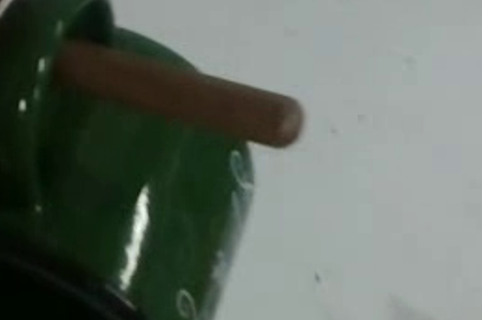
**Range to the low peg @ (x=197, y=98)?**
~19.8 centimeters.

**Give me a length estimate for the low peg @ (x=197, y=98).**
~4.6 centimeters.

